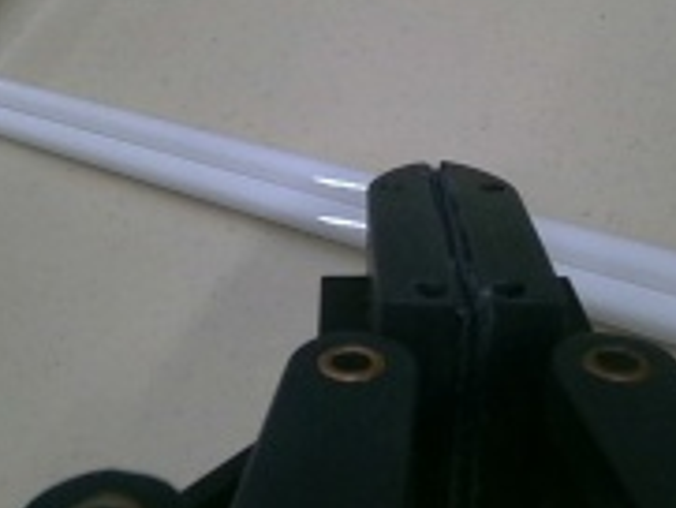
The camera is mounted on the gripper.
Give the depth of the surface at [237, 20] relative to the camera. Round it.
13 cm
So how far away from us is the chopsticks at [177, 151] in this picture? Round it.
12 cm
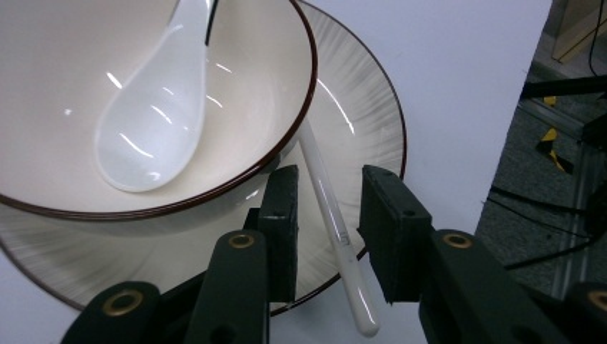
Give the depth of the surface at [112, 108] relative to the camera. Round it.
13 cm
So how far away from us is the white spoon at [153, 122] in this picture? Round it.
14 cm
